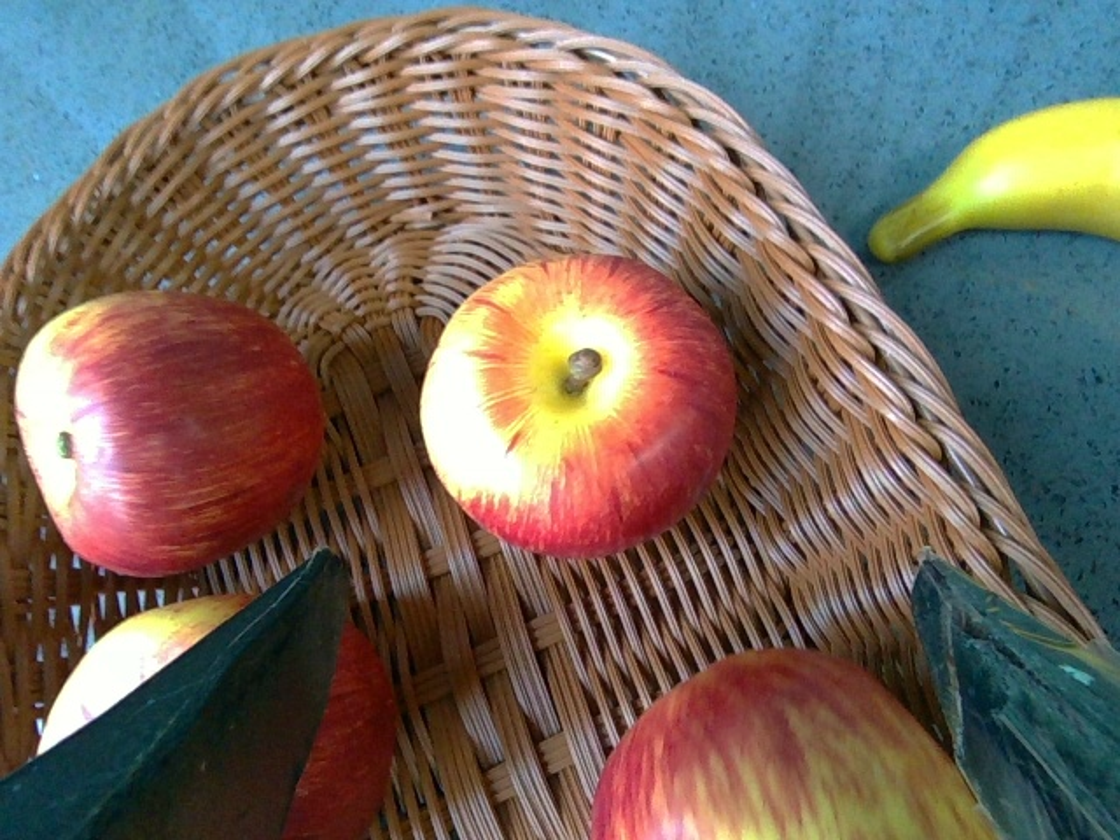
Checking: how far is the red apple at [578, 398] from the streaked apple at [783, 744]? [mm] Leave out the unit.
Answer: 72
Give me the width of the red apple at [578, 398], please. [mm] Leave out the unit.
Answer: 69
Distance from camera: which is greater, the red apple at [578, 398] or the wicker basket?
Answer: wicker basket
